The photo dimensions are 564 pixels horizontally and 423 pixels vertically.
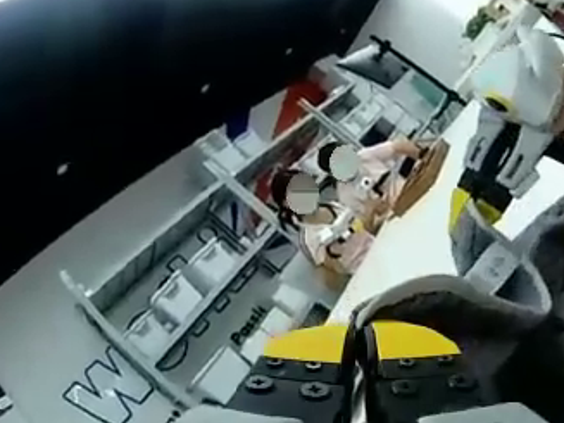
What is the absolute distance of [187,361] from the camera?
255.9 centimetres

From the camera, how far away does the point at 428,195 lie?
4.262 feet

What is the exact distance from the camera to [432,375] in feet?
0.247

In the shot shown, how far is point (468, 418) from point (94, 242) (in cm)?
317.4

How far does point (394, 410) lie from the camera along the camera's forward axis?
0.218 feet

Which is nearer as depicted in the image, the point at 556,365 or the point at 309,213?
the point at 556,365

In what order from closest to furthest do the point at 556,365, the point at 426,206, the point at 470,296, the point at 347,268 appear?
the point at 470,296 < the point at 556,365 < the point at 426,206 < the point at 347,268

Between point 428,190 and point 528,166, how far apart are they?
1.149 m

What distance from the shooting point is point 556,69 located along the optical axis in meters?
0.215

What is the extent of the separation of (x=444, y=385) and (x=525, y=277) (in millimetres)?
225

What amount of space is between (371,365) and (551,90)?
10.55 inches

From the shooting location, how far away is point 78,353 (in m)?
2.260

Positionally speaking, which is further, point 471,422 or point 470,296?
point 470,296

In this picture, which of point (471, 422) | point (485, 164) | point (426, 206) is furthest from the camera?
point (426, 206)

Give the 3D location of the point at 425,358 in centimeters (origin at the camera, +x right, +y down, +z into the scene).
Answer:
(3.4, 3.9, 8.3)

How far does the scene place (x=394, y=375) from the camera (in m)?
0.078

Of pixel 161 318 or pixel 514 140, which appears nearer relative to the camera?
pixel 514 140

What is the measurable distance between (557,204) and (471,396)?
1.255ft

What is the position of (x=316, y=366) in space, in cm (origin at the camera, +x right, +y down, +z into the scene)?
(0.7, 3.9, 8.5)

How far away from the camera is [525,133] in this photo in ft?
0.853

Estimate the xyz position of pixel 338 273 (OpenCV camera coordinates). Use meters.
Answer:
(0.268, 0.303, 1.742)

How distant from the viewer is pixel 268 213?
2.817m

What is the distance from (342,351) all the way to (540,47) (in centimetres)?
27.8
